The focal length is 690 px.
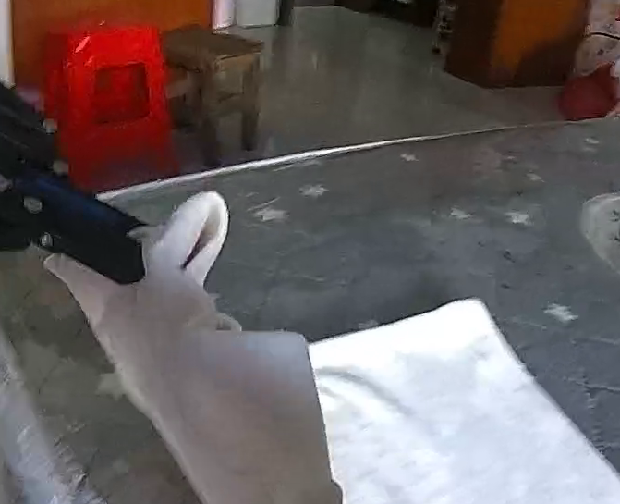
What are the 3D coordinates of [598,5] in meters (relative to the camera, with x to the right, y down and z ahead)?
(1.653, -1.504, 3.599)

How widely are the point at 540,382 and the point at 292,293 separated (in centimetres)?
16.8

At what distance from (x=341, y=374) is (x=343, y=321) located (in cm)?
6.1

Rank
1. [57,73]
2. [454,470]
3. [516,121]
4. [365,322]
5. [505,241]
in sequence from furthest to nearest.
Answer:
[516,121], [57,73], [505,241], [365,322], [454,470]

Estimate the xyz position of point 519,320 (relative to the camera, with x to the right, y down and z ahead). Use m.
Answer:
(0.142, 0.044, 0.449)

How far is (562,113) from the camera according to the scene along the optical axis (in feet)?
11.139

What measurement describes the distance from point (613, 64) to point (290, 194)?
333.2 centimetres

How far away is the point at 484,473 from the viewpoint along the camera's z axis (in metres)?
0.319

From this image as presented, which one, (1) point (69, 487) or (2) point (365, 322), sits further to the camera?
(2) point (365, 322)

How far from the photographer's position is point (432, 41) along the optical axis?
4307 millimetres

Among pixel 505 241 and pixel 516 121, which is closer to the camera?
pixel 505 241

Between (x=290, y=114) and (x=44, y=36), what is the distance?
1.133 meters

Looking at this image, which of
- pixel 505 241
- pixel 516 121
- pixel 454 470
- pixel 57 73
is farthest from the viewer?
pixel 516 121

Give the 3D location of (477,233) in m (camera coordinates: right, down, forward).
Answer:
(0.137, -0.017, 0.556)

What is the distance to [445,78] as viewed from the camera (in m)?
3.628

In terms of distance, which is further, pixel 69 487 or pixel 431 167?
pixel 431 167

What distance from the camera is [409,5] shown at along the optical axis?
464.5 cm

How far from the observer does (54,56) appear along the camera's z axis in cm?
187.1

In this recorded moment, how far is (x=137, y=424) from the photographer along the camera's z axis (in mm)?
334

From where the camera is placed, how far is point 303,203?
22.31 inches

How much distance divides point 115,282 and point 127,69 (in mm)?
1817

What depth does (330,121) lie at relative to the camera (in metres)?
2.774

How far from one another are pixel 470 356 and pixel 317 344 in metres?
0.093
